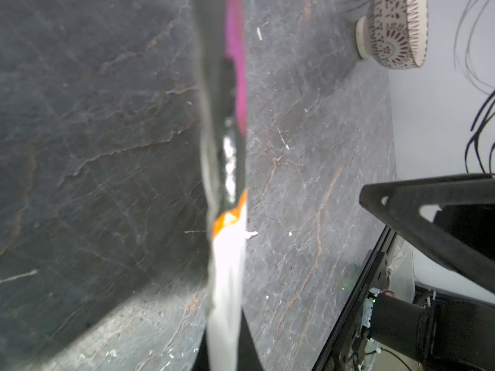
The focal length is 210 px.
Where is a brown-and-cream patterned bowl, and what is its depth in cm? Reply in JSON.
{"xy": [392, 31], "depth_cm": 23.3}
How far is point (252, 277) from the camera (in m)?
0.170
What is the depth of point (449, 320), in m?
0.241
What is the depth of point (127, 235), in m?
0.110
